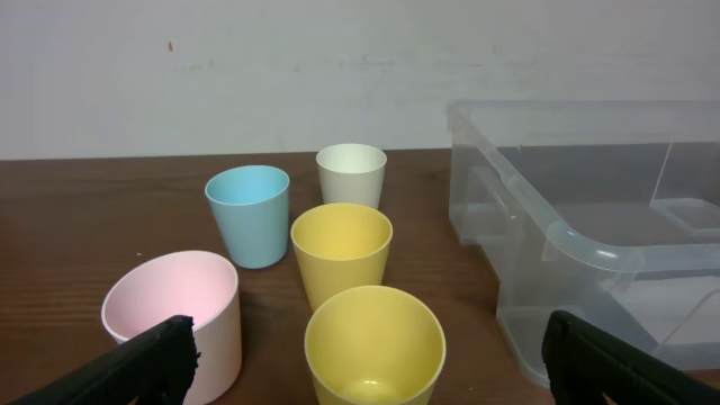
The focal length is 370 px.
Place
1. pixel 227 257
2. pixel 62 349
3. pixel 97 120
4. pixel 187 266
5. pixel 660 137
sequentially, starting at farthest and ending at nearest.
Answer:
pixel 97 120, pixel 660 137, pixel 227 257, pixel 62 349, pixel 187 266

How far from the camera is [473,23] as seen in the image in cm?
51.8

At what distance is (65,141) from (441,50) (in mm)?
586

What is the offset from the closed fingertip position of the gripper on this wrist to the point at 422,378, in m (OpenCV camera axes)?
(0.035, 0.066, 0.111)

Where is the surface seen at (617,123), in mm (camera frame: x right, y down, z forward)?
(287, -90, 408)

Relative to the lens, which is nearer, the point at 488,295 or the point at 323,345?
the point at 323,345

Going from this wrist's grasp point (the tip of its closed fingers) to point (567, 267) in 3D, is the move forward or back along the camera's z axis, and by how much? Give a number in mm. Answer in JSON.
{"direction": "forward", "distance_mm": 106}

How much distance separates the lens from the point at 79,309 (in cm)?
31.1

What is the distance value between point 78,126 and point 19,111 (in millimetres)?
75

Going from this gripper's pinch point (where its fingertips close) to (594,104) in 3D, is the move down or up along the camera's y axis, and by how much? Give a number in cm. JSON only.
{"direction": "up", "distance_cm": 14.3}

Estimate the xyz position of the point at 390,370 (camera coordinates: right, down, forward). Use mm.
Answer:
(19, 113, 245)

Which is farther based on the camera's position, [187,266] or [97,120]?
[97,120]

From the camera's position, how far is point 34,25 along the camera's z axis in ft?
1.56

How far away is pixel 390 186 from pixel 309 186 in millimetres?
111

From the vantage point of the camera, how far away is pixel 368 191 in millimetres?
379

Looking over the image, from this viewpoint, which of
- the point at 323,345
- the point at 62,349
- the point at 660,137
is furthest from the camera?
the point at 660,137

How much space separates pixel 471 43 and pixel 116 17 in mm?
489

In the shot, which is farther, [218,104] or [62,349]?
[218,104]

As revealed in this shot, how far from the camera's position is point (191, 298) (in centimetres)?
26.4

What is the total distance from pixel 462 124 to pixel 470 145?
0.03 meters

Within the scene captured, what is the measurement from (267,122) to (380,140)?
18.3 centimetres

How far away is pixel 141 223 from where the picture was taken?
0.42 m

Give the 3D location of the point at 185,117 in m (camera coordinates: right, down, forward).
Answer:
(-0.270, -0.130, 0.552)

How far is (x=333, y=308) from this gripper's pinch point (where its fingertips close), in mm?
126

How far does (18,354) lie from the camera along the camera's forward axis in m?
0.27

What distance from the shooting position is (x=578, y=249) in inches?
7.26

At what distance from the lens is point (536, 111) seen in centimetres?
39.1
